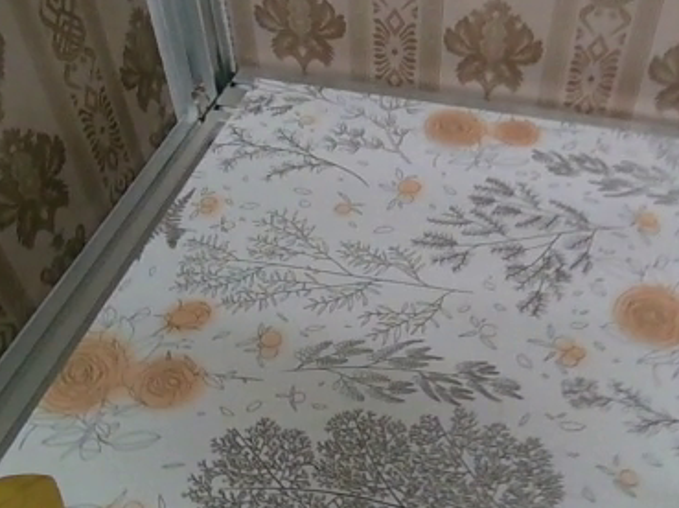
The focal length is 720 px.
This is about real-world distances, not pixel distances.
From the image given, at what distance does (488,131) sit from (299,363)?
211 mm

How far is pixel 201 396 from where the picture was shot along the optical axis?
1.114 feet

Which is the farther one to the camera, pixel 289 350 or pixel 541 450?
pixel 289 350

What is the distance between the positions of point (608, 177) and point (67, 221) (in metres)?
0.335

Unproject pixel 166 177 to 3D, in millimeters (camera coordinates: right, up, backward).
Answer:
(-110, 49, -470)

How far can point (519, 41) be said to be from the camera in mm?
481

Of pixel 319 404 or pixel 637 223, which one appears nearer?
pixel 319 404

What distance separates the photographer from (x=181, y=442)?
0.324 metres

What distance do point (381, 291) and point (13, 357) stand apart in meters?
0.197

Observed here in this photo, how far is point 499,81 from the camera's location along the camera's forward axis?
20.00 inches

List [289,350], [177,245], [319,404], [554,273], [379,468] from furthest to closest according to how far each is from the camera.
[177,245], [554,273], [289,350], [319,404], [379,468]

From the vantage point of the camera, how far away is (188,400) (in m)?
0.339

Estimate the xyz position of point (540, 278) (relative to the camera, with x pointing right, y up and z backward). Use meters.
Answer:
(0.107, -0.013, -0.375)

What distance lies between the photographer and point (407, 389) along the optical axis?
13.15 inches

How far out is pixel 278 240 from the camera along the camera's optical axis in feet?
1.335

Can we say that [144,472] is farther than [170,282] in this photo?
No

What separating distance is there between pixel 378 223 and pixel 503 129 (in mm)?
120

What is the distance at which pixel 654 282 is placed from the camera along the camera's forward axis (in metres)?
0.368

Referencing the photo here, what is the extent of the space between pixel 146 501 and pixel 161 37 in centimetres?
32.9

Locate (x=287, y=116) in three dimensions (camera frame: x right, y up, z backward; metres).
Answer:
(-0.034, 0.092, -0.485)

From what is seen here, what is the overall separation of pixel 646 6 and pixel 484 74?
0.389 feet

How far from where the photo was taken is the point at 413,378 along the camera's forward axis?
13.30 inches

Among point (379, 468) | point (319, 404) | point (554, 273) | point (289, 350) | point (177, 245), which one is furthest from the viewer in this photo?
point (177, 245)
